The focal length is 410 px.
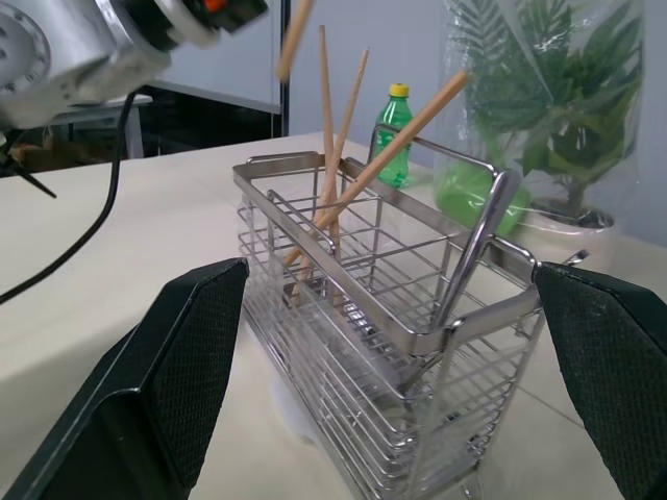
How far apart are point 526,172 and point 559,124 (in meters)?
0.05

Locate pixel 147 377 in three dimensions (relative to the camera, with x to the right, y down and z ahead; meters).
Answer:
(-0.026, 0.018, 0.058)

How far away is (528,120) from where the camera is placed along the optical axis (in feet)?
1.16

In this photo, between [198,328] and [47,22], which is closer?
[198,328]

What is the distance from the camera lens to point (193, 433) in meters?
0.07

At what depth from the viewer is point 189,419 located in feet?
0.22

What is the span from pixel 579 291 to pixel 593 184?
41.1 cm

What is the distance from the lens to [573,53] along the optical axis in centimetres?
33.5

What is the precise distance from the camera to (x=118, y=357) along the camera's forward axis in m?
0.06

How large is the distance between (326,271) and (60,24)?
6.80 inches

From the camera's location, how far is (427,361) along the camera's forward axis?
0.548ft

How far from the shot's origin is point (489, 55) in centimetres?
35.8

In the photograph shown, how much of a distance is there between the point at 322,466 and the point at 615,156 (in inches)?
15.61

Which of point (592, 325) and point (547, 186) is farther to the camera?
point (547, 186)

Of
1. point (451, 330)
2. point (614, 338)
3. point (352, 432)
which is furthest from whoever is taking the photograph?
point (352, 432)

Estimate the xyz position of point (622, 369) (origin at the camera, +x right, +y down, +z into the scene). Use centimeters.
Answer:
(5.0, 2.1, 6.9)

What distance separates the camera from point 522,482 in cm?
23.7

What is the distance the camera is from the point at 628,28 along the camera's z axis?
0.35 m

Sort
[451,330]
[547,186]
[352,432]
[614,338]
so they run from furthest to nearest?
[547,186], [352,432], [451,330], [614,338]

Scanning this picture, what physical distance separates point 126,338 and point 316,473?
0.21 meters

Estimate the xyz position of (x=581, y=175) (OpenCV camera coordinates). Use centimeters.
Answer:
(24.9, -7.3, 40.3)

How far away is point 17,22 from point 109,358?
20.7cm

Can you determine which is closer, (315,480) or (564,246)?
(315,480)
